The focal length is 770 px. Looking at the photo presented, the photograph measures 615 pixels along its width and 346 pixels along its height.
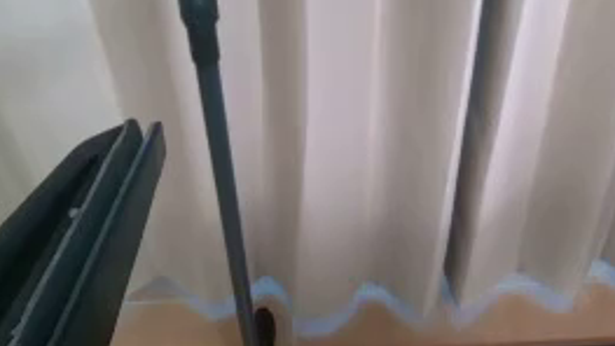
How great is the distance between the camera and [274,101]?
3.493 ft

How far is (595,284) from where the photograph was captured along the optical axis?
1.473 meters

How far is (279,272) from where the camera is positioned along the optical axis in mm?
1368

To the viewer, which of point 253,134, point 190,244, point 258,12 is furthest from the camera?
point 190,244

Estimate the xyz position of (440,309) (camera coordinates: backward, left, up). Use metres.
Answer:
(-1.436, -0.253, -0.260)

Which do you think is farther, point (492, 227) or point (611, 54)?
point (492, 227)

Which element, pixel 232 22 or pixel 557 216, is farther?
pixel 557 216

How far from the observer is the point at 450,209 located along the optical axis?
1.188 meters

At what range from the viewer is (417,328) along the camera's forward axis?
1.420 metres

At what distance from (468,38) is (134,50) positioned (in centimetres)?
43.0

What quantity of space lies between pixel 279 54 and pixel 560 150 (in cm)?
47.8

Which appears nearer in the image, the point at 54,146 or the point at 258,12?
the point at 258,12

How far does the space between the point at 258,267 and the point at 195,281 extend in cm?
11.8

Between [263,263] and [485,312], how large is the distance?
43.4cm

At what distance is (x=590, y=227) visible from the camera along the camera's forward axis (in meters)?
1.246

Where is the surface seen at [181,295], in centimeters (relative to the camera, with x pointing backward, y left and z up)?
(-147.7, 23.7, -23.3)

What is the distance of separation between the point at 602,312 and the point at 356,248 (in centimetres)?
50.4

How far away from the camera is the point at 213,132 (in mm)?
813

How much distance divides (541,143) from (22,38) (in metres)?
0.755

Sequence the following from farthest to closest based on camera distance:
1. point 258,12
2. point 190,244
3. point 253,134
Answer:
1. point 190,244
2. point 253,134
3. point 258,12

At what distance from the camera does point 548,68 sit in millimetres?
1042

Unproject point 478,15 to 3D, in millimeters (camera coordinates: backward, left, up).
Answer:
(-919, -208, 192)

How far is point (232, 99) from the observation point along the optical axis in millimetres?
1075
